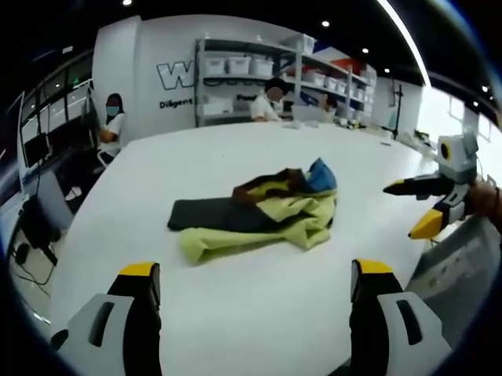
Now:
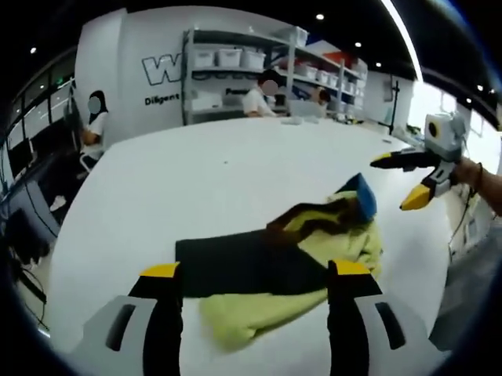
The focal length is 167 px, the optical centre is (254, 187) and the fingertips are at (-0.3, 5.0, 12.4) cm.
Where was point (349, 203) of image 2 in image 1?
[292, 173]
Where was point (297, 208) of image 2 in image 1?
[259, 180]
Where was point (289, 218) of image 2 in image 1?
[252, 186]
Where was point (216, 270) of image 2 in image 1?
[196, 216]
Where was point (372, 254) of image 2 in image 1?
[320, 218]
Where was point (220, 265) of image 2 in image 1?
[199, 213]
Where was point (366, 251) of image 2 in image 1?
[314, 214]
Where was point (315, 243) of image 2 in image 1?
[269, 203]
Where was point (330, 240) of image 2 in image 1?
[279, 201]
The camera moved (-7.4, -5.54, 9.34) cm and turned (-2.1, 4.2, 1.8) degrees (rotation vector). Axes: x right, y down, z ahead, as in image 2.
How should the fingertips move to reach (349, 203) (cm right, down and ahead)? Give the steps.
Same point in image 1: (292, 173)
Lens distortion: too large to triangulate
Depth by eye ≈ 17.6 cm
Right of the camera ≈ 11.4 cm
Down from the camera ≈ 1.9 cm
From the fingertips = (right, down, depth) - fingertips = (11.4, 1.9, 17.6) - (-0.3, 5.0, 12.4) = (11.7, -3.1, 5.2) cm
Between the fingers? no
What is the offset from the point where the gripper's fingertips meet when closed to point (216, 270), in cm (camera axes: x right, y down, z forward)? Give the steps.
Same point in image 1: (196, 216)
Lens distortion: too large to triangulate
Depth by eye ≈ 17.9 cm
Right of the camera ≈ -4.6 cm
Down from the camera ≈ 10.0 cm
From the fingertips = (right, down, depth) - fingertips = (-4.6, 10.0, 17.9) - (-0.3, 5.0, 12.4) = (-4.3, 5.0, 5.5) cm
Between the fingers? no
